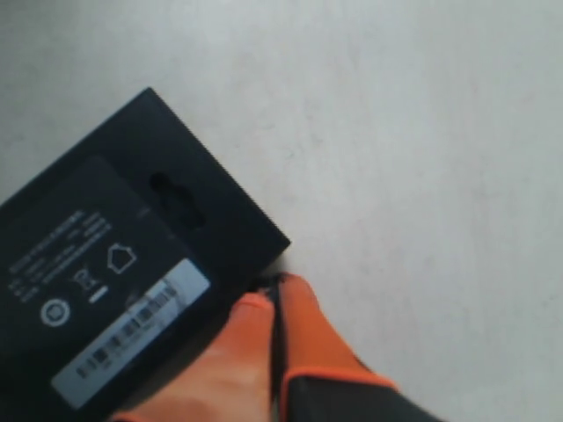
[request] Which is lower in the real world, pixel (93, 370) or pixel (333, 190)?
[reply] Pixel (333, 190)
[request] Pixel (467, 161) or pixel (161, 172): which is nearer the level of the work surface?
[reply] Pixel (467, 161)
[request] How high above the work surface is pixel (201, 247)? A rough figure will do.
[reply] Approximately 2 cm
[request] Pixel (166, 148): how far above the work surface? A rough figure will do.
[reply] Approximately 2 cm
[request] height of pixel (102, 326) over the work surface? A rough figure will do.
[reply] Approximately 2 cm
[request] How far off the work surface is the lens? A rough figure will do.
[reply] Approximately 13 cm
